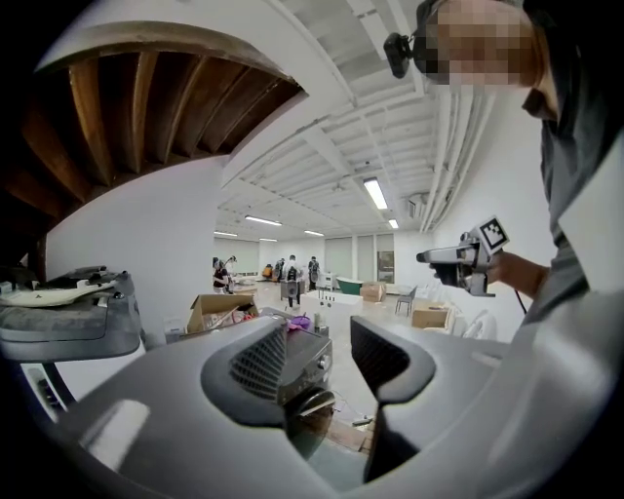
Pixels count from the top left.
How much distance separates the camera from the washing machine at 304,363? It's roughly 47 cm from the lens.
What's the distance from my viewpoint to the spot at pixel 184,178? Roughly 111 cm from the viewpoint.
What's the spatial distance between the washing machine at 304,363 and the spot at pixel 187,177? My estimate is 182 cm.
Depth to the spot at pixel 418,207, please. Somewhere near 293 cm.
